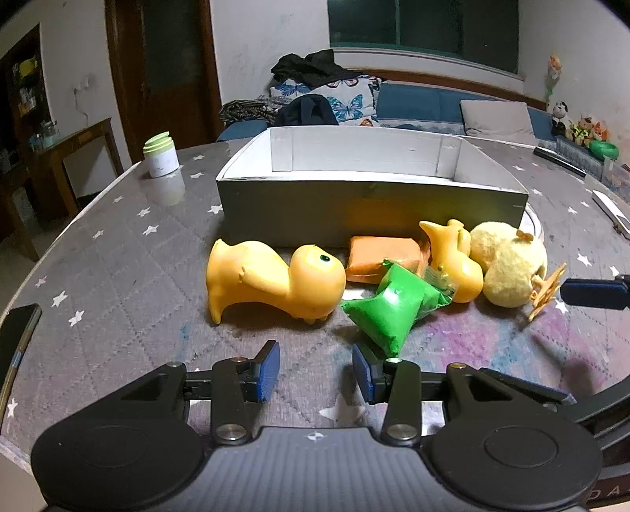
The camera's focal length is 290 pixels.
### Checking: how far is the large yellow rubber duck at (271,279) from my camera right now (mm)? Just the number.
178

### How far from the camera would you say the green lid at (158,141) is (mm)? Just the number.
445

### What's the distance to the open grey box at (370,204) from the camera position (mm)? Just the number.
231

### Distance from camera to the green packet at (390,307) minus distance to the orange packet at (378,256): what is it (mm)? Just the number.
-52

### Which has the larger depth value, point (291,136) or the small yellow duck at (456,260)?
point (291,136)

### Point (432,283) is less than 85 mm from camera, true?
Nope.

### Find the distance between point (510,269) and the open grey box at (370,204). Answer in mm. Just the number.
122

